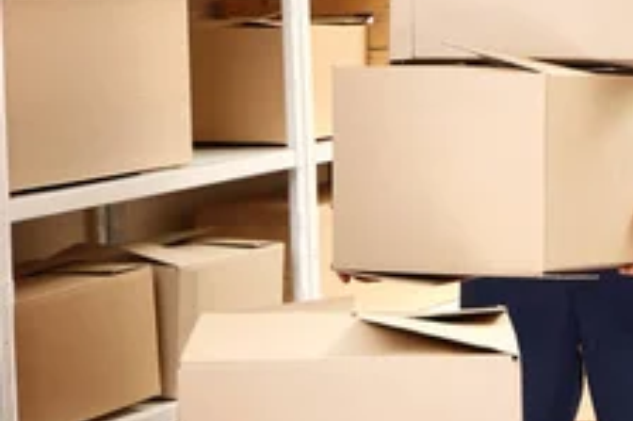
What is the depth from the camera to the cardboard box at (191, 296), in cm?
315.9
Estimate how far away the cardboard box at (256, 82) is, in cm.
343.8
